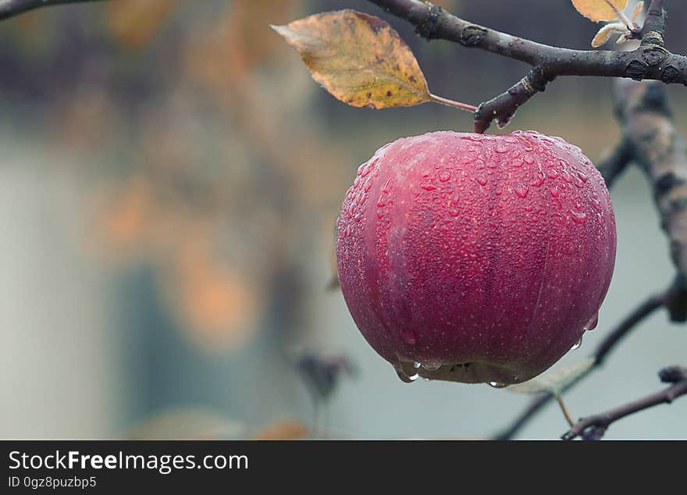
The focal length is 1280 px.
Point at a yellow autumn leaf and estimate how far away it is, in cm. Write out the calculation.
Pixel: (357, 58)
Edge pixels: (273, 26), (429, 96)
Span in pixels = sqrt((429 - 273)^2 + (96 - 26)^2) = 171 px
True span: about 4.8 cm
Distance = focal length * true span / span in pixels = 1280 * 4.8 / 171 = 35.9 cm
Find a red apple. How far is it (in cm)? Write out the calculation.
Pixel: (475, 253)
Edge pixels: (339, 276), (615, 232)
Span in pixels = sqrt((615 - 339)^2 + (276 - 232)^2) = 279 px
True span: about 7.8 cm
Distance = focal length * true span / span in pixels = 1280 * 7.8 / 279 = 35.8 cm
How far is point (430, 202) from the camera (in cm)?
35.4
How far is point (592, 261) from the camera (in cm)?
36.2
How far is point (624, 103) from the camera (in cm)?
52.7
